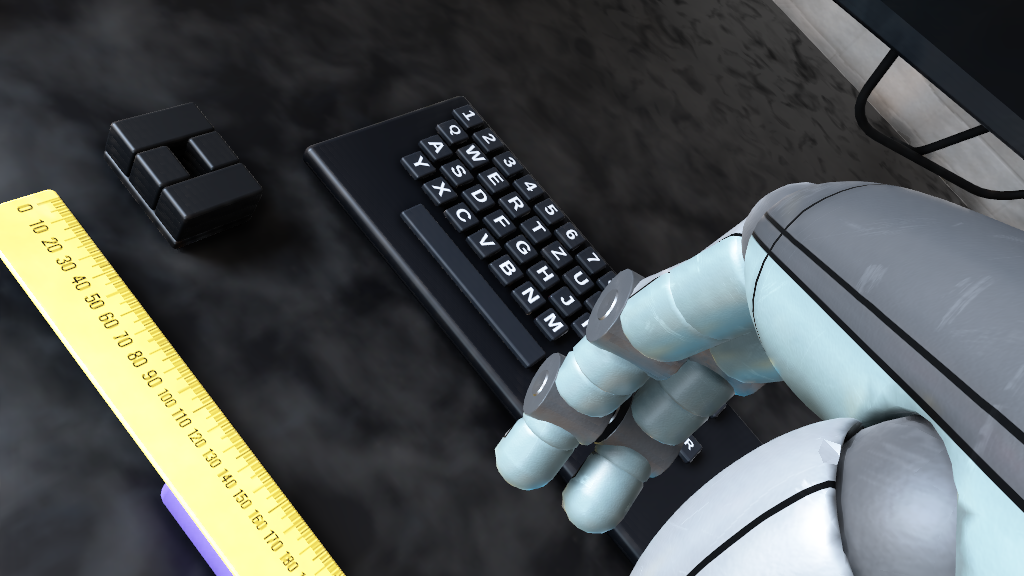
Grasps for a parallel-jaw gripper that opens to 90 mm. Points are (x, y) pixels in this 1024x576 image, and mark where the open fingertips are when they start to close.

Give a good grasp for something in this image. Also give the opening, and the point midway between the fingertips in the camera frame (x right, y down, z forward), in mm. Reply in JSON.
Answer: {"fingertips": [[105, 222], [253, 162]], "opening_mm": 87, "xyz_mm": [-159, -48, 423]}

